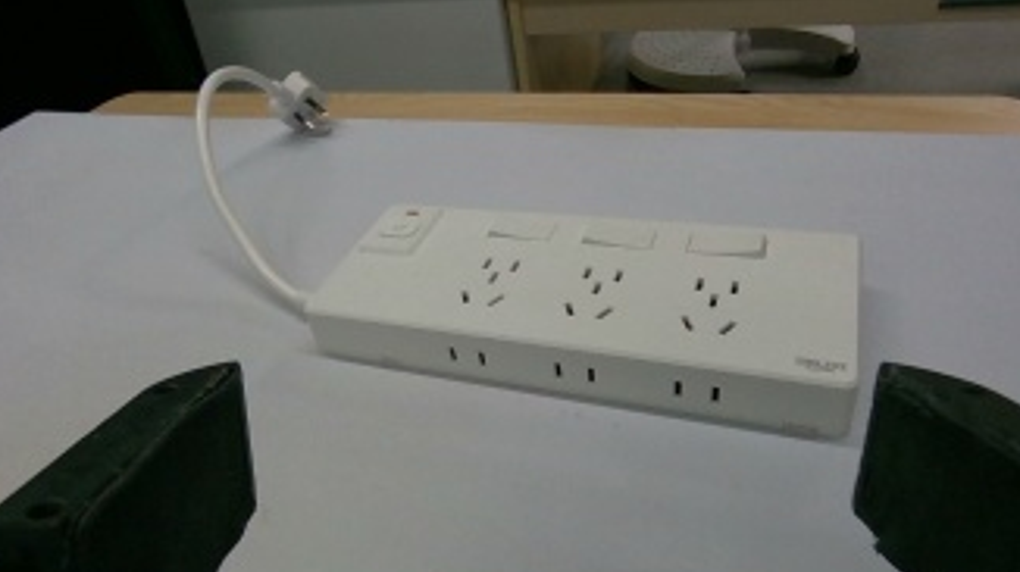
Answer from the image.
Need to know how long the strip is before moving on.
It's about 21.2 centimetres long.
